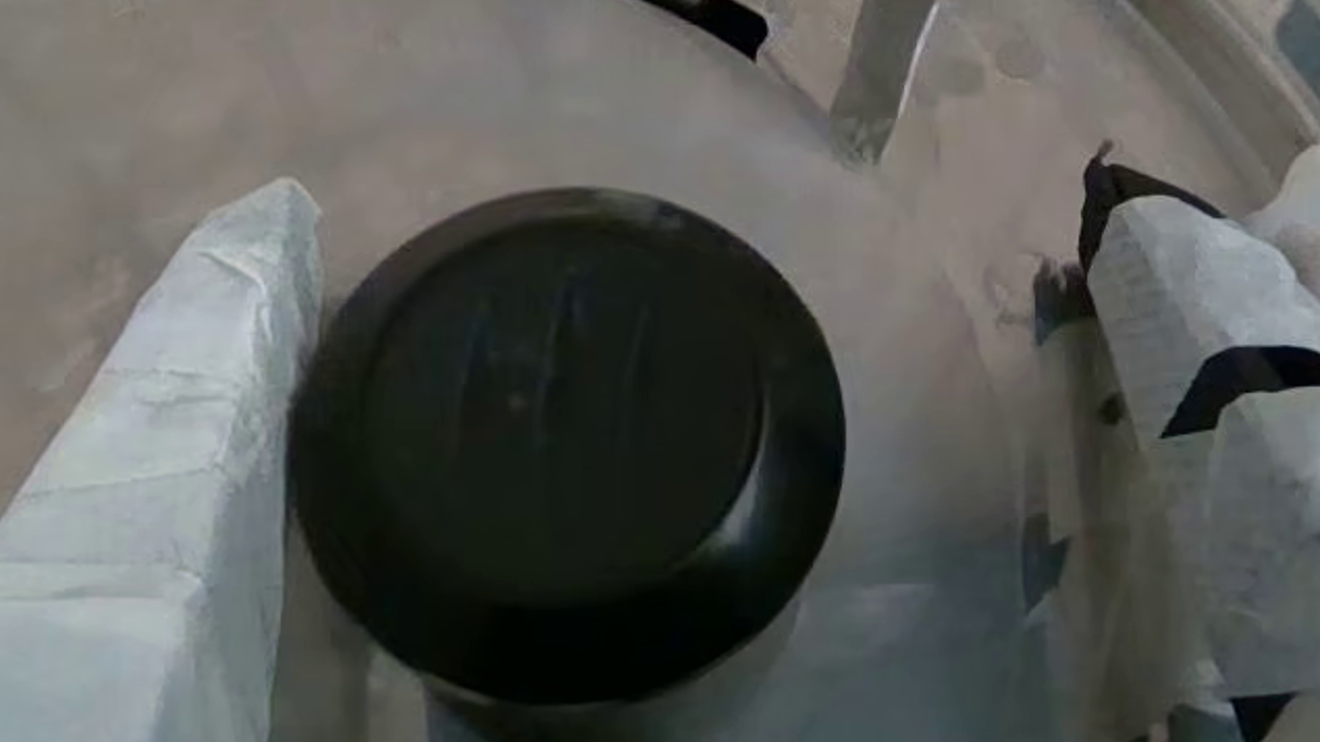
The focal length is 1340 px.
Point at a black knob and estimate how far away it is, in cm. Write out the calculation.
Position in the image: (566, 433)
Edge pixels: (555, 190), (580, 705)
Apparent size = √((580 - 555)² + (705 - 190)²) = 516 px
Physical size ≈ 4.2 cm
Depth = focal length × physical size / apparent size = 1340 × 4.2 / 516 = 10.9 cm
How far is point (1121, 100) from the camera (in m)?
0.148
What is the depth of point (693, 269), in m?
0.110
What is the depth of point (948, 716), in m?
0.122
